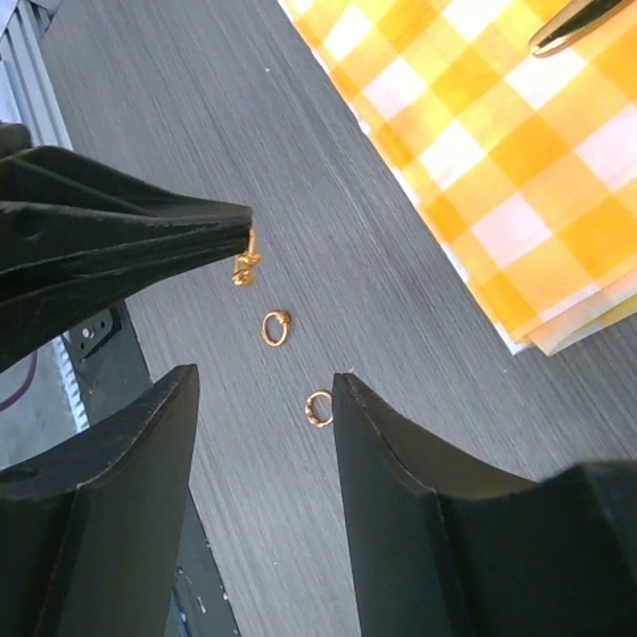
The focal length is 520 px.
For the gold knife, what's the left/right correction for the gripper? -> Right: 12.4cm.
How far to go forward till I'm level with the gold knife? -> 15.7cm.
